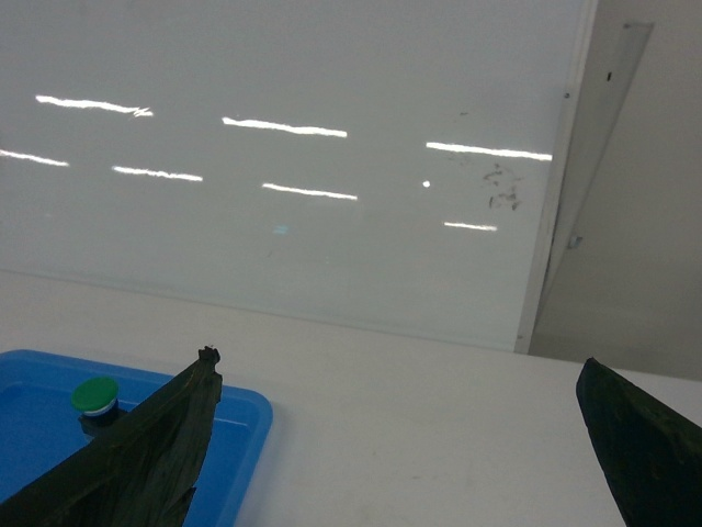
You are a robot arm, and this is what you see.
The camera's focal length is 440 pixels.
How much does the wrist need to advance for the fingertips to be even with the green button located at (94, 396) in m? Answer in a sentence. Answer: For the fingertips to be even with the green button located at (94, 396), the arm must advance 0.199 metres.
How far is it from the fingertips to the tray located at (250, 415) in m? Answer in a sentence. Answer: The tray located at (250, 415) sits 0.395 metres from the gripper's fingertips.
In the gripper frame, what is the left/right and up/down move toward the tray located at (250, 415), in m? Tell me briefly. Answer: It's 0.125 metres left and 0.288 metres down.
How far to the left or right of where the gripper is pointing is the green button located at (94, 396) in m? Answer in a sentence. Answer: In the left-right direction, the green button located at (94, 396) is displaced from the claw by 0.248 metres left.
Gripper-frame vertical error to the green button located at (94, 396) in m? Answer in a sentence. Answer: For the arm to point straight at the green button located at (94, 396), its up/down shift in the gripper's own frame is 0.222 metres down.
